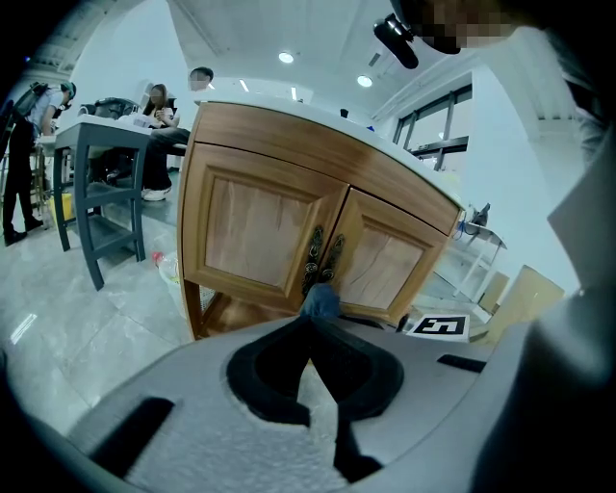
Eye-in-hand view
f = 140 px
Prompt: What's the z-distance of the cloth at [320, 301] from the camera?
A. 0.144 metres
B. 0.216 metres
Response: B.

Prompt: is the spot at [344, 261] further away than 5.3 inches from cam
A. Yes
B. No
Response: A.

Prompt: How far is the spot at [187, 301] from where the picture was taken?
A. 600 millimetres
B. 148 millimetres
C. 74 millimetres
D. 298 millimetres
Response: D.

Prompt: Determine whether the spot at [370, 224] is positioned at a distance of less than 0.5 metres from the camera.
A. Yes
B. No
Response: A.

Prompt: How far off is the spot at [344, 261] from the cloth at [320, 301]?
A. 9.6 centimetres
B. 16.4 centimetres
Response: A.

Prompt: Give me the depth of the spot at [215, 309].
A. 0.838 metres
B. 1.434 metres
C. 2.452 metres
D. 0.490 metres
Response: D.

